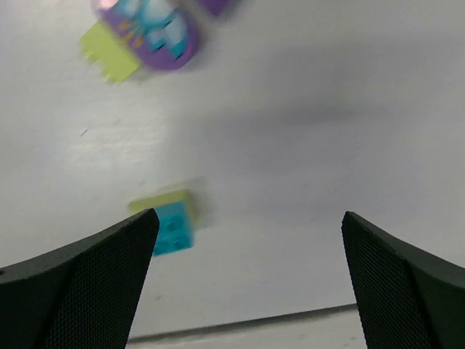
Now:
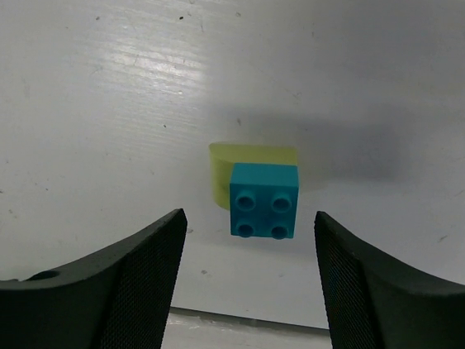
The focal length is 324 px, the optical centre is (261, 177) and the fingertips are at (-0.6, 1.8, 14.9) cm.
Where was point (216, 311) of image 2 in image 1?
[178, 328]
